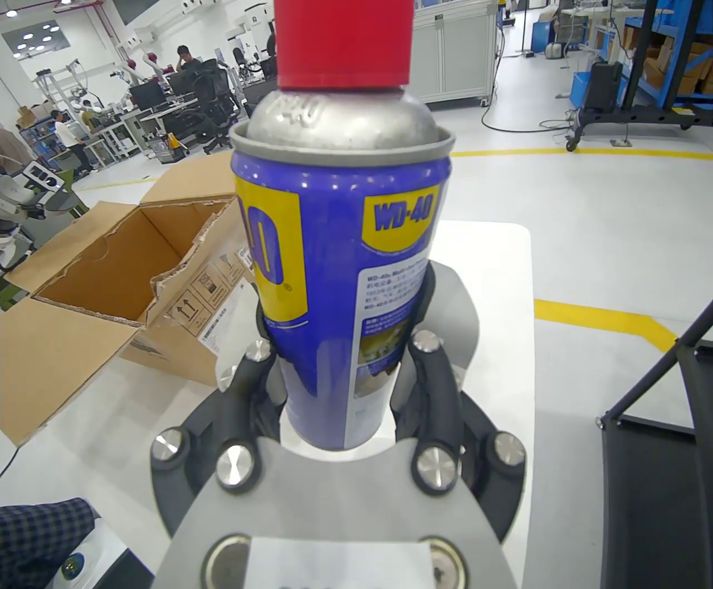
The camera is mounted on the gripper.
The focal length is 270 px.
the can seen at [339, 251]/the spot at pixel [447, 216] farther from lens: the spot at pixel [447, 216]
the spot at pixel [473, 482] distance to camera: 0.065 metres
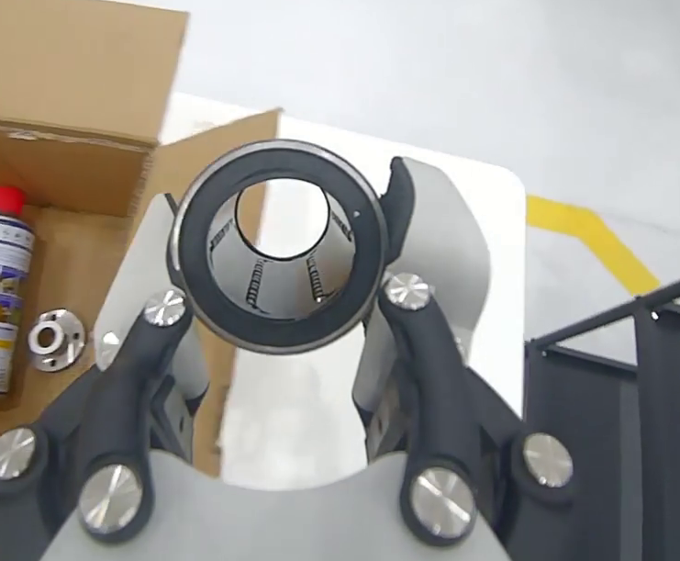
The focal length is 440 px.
the linear bearing sleeve seen at [312, 281]/the spot at pixel [511, 344] farther from lens: the spot at pixel [511, 344]
the spot at pixel [110, 398] distance to camera: 0.071 metres
